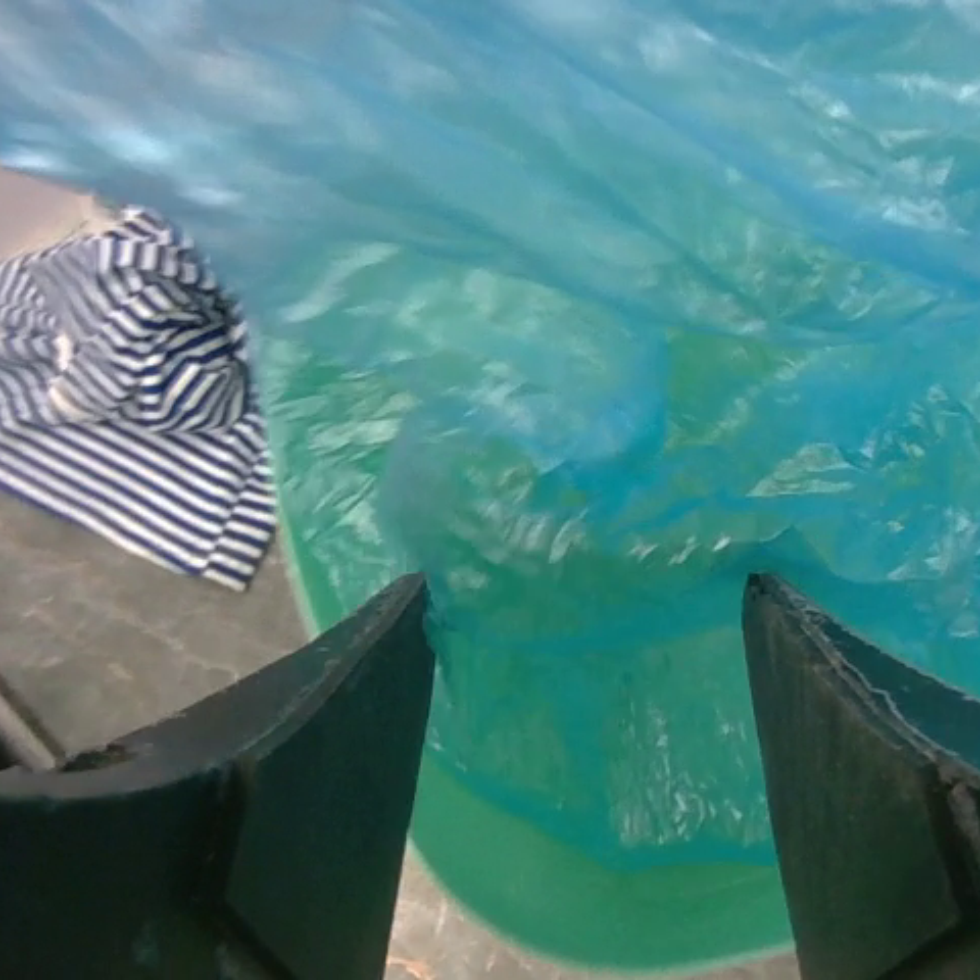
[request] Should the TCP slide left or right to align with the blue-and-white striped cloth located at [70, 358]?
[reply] left
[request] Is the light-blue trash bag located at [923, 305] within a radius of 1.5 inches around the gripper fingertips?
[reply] no
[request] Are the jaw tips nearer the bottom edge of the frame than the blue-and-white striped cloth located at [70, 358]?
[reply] yes
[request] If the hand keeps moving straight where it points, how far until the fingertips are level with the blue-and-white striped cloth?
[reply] 9.9 inches
